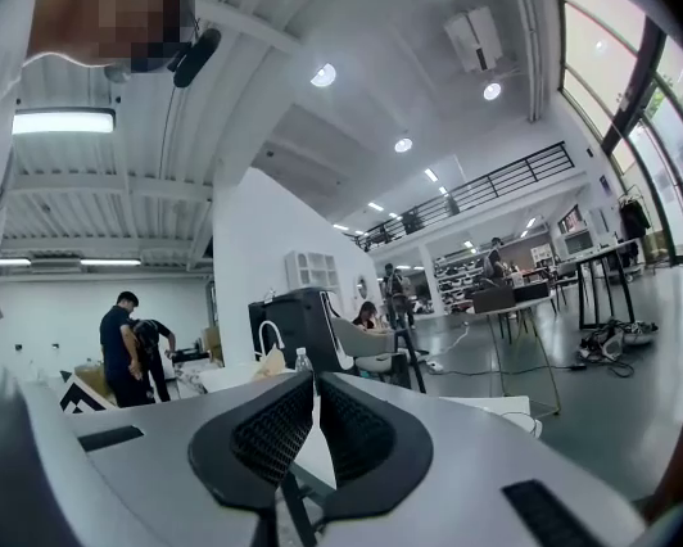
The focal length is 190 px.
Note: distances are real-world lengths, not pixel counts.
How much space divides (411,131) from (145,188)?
638.3 cm

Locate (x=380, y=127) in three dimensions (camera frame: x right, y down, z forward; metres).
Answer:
(1.196, -4.121, 4.783)

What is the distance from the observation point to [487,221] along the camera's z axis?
4.534 metres

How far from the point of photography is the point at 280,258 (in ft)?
9.498

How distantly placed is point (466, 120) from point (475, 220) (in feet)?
9.162

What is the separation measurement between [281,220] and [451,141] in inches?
209.55

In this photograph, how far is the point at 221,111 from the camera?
1.145m

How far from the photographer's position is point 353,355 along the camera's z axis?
3.666 feet

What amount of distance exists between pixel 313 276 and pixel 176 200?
7.508ft

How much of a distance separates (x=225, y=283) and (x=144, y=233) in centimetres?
239.3

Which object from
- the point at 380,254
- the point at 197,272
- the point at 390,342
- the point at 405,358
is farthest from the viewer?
the point at 380,254

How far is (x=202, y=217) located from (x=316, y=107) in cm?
405.3

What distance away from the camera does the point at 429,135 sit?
4.807 metres

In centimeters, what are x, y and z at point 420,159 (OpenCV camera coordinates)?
(247.5, -345.5, 534.7)

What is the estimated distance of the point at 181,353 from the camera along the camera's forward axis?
1.828 m

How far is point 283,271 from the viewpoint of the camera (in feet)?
9.434

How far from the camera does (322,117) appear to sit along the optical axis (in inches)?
167.43

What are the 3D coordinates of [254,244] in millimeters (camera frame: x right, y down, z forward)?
(-1239, -422, 2603)

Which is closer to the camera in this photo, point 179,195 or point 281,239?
point 179,195

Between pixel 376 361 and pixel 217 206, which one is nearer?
pixel 376 361

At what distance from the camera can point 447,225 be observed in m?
5.146

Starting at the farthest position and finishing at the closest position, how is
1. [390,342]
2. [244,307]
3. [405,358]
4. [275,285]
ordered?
[275,285]
[244,307]
[390,342]
[405,358]

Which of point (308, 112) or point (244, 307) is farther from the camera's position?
point (308, 112)
